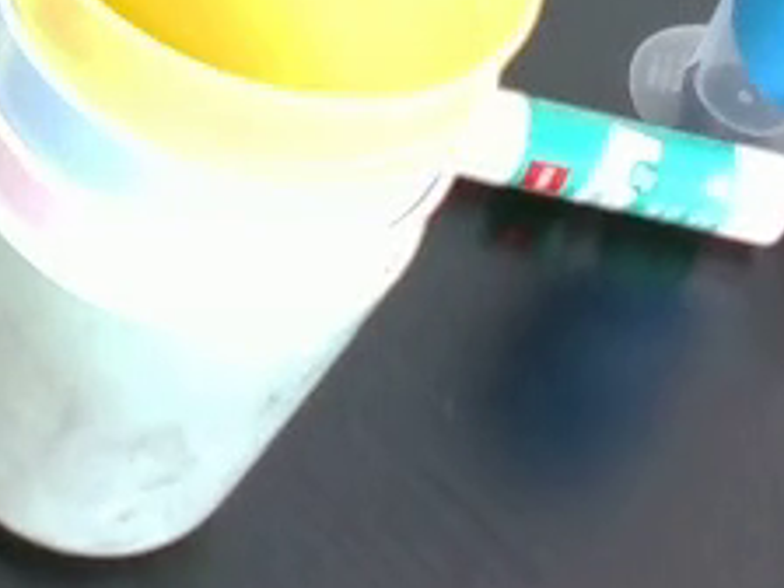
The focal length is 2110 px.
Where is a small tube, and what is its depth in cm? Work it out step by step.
Pixel: (631, 166)
Opposite edges: (621, 214), (642, 125)
Size in pixels = √((642 - 621)² + (214 - 125)²) = 91 px
Physical size ≈ 1.9 cm
Depth = focal length · physical size / size in pixels = 2110 · 1.9 / 91 = 44.1 cm
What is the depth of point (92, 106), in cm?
28.0
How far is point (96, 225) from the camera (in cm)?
29.3
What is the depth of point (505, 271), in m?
0.427
